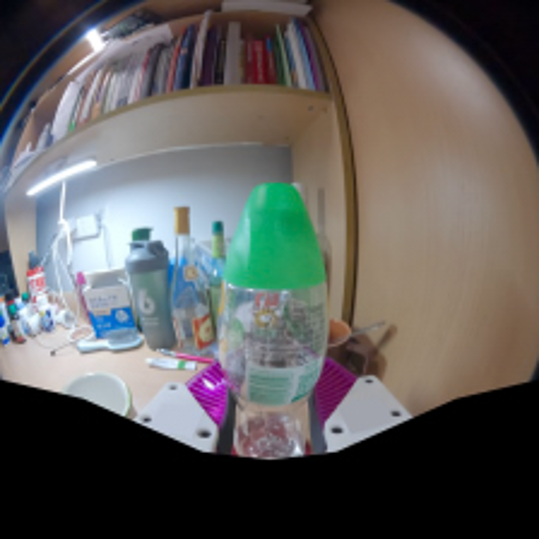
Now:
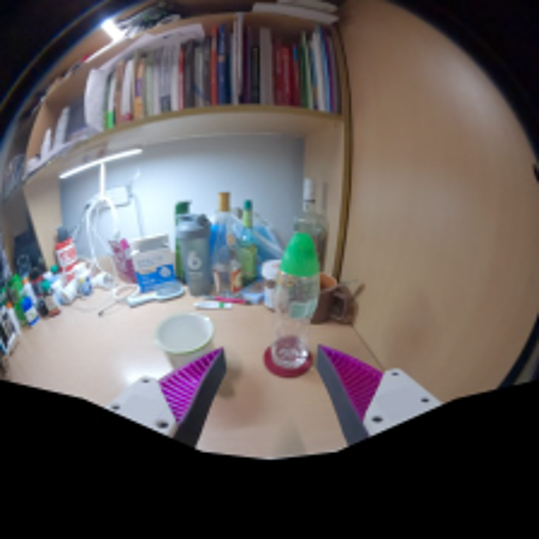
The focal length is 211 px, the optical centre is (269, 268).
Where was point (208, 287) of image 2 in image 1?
[169, 339]
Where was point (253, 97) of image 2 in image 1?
[217, 82]
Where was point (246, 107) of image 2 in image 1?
[205, 89]
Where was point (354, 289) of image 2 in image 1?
[379, 337]
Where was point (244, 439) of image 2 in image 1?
out of view
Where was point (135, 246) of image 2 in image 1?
[90, 281]
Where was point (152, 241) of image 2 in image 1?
[107, 276]
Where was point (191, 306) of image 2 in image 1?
[142, 362]
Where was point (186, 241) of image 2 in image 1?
[134, 276]
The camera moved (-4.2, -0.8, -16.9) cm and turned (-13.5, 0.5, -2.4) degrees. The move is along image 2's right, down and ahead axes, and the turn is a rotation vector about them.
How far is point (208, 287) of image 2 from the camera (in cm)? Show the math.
Match in image 1: (169, 339)
Lens distortion: too large to triangulate
Depth by eye ≈ 56.0 cm
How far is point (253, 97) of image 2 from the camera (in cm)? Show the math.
Match in image 1: (217, 82)
Lens distortion: too large to triangulate
Depth by eye ≈ 32.4 cm
